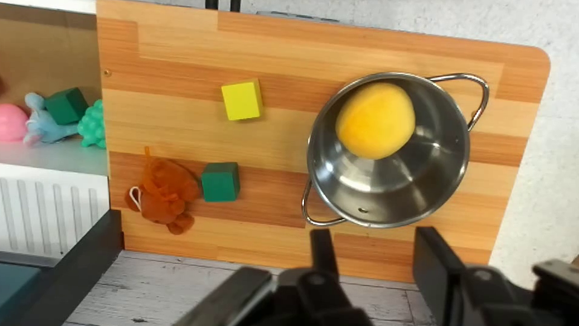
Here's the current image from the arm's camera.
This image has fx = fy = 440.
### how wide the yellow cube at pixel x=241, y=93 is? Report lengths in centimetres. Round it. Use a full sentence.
The true width of the yellow cube at pixel x=241, y=93 is 3 cm.

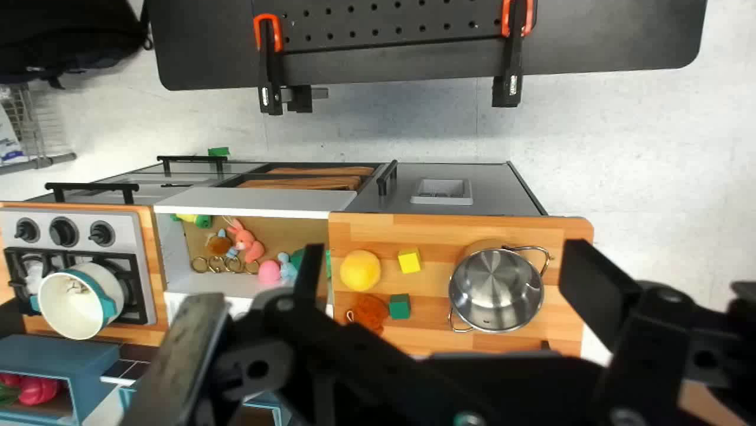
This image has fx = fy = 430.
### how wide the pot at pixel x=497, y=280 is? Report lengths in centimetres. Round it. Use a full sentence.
The true width of the pot at pixel x=497, y=280 is 13 cm.

